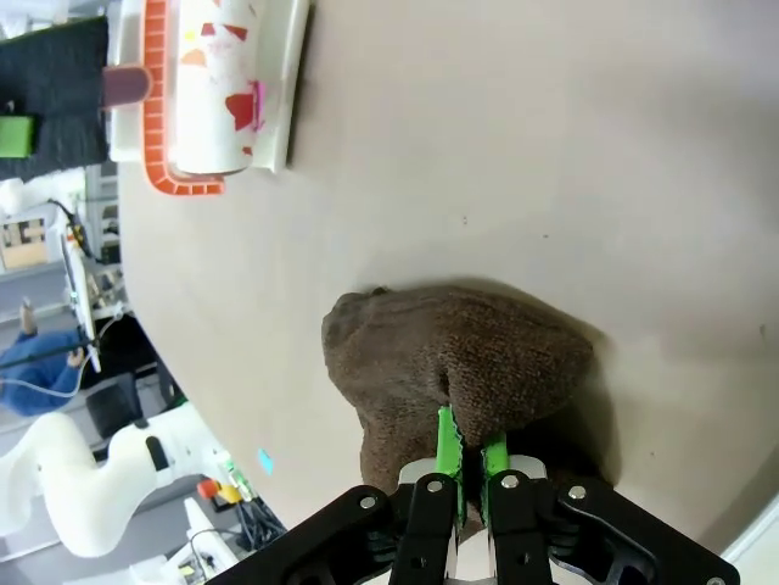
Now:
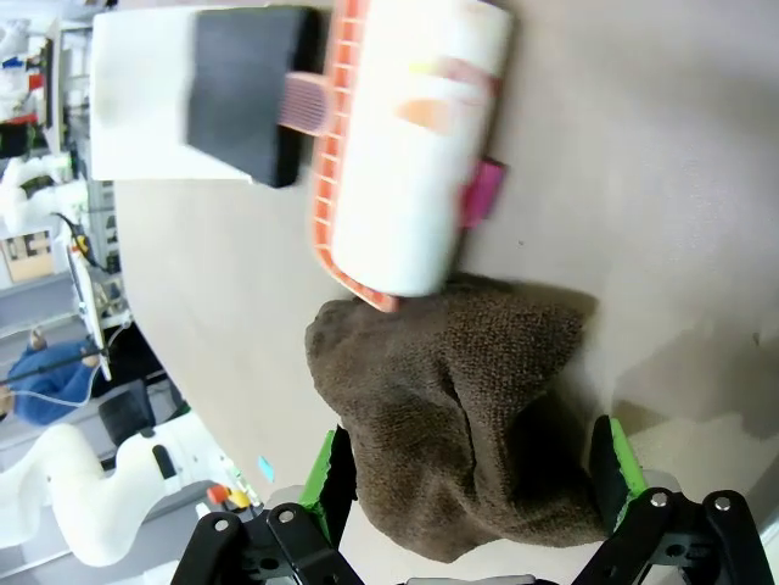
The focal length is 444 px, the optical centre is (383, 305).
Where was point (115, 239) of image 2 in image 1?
[111, 230]
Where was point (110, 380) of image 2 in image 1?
[99, 372]
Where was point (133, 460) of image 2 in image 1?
[126, 450]
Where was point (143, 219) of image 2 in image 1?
[148, 209]
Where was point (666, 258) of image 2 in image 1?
[681, 259]
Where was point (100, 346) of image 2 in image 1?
[91, 337]
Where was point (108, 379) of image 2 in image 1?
[98, 371]
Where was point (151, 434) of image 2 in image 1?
[145, 425]
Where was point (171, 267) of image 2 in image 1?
[176, 257]
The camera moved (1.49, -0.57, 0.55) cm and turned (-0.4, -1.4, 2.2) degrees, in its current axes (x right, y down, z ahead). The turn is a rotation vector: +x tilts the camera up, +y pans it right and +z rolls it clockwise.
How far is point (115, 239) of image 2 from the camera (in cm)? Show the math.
In image 1: (111, 230)
Lens distortion: too large to triangulate
Depth ≈ 167.7 cm
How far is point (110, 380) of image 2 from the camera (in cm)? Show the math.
In image 1: (99, 372)
Lens distortion: too large to triangulate
Depth ≈ 189.3 cm
